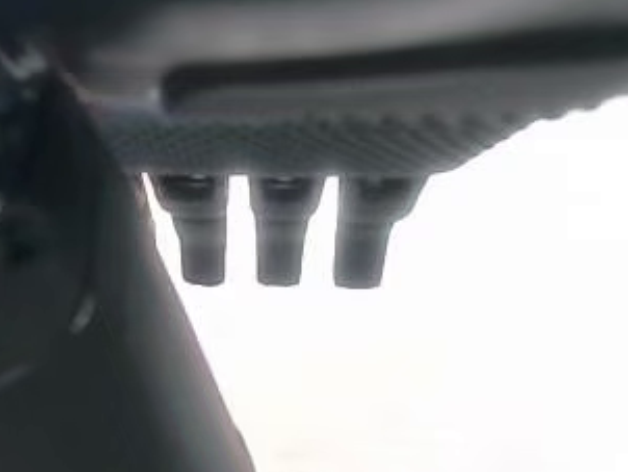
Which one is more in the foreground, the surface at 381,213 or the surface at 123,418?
surface at 123,418
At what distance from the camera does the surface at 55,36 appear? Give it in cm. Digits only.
5
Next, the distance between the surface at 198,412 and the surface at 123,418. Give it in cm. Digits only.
1
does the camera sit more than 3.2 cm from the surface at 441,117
Yes.
